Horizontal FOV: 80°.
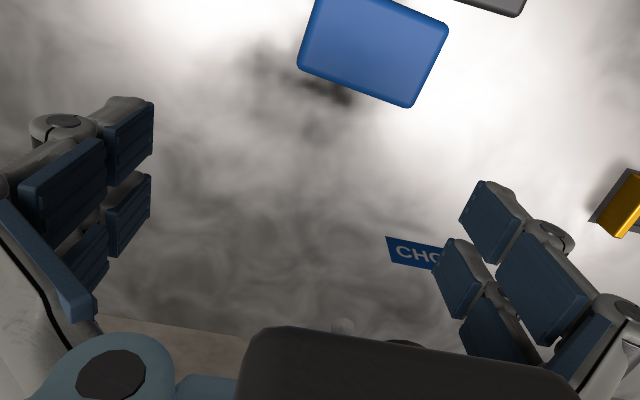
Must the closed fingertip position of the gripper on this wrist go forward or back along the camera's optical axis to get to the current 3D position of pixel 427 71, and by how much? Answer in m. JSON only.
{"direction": "forward", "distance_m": 0.065}

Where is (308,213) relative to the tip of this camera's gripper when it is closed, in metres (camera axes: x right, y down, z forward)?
(-0.005, 0.011, 0.139)

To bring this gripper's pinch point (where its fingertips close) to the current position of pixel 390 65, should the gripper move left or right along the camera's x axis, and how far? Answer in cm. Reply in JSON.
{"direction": "right", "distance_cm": 4.3}

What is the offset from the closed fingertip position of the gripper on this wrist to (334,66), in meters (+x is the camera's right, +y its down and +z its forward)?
(0.012, -0.073, 0.063)

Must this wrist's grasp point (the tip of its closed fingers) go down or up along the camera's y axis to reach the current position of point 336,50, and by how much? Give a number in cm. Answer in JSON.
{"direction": "up", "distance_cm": 8.0}

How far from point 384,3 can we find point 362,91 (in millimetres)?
46

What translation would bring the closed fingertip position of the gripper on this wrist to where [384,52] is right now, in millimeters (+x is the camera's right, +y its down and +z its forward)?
(39, -80, 59)

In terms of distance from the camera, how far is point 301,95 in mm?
243

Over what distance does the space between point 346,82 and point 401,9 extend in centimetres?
4.6

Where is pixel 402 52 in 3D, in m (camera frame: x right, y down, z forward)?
(0.045, -0.081, 0.209)

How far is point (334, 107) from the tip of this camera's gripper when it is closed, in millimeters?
114

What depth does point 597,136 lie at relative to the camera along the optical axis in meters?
0.258

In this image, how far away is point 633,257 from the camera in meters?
0.312

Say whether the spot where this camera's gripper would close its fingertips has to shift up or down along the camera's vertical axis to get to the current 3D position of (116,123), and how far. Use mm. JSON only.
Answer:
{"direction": "up", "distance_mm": 21}

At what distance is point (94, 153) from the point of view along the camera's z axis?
0.097 meters

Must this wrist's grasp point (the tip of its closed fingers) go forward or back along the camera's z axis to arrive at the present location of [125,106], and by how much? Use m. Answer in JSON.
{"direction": "back", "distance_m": 0.031}

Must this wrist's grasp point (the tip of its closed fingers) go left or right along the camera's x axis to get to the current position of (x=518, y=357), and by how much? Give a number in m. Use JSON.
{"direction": "right", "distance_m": 0.061}

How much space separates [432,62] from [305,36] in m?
0.072

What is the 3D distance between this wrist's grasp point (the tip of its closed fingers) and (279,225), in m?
0.148

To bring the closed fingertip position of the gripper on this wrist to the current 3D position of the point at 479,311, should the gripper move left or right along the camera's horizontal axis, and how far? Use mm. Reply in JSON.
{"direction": "right", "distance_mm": 57}
